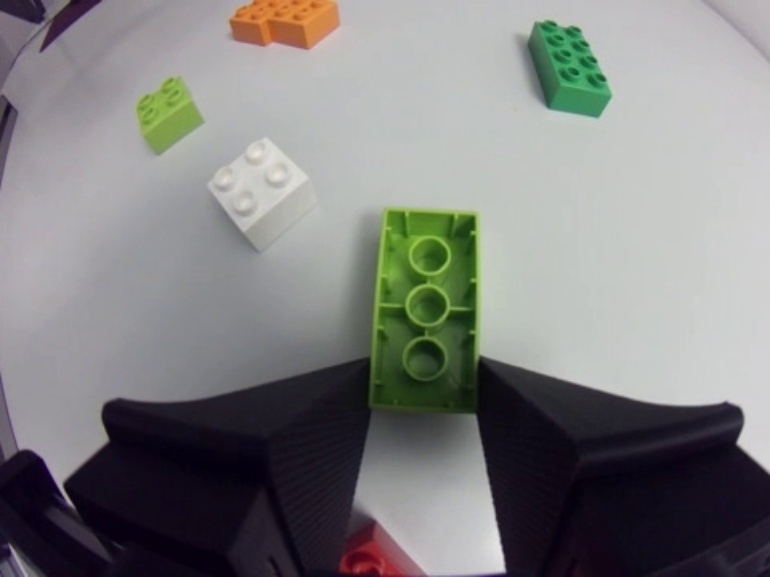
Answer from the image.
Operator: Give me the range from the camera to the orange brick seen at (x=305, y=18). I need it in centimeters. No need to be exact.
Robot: That's 16 cm.
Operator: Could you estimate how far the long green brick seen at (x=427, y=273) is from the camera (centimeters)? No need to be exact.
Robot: Maybe 11 cm.
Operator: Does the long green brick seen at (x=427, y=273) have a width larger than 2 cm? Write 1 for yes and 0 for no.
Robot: 1
